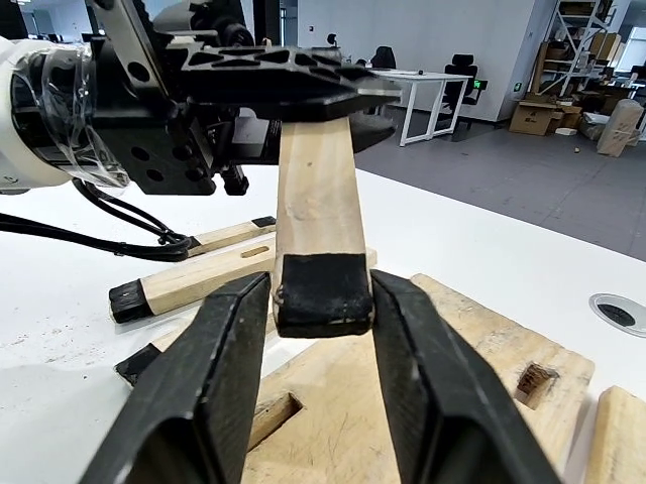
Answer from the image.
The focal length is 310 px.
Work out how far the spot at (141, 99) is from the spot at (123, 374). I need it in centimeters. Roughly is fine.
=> 17
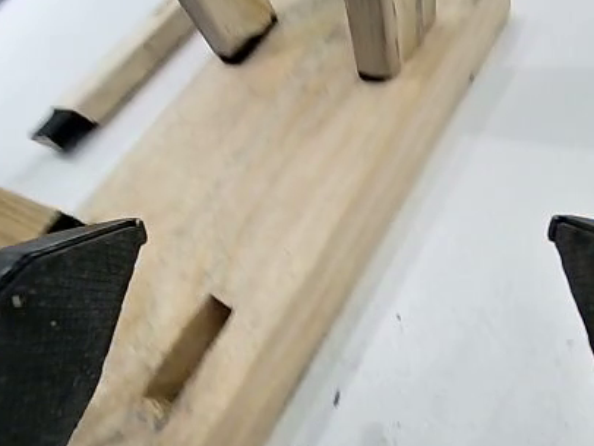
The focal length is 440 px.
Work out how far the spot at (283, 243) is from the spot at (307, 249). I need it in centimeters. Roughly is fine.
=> 1
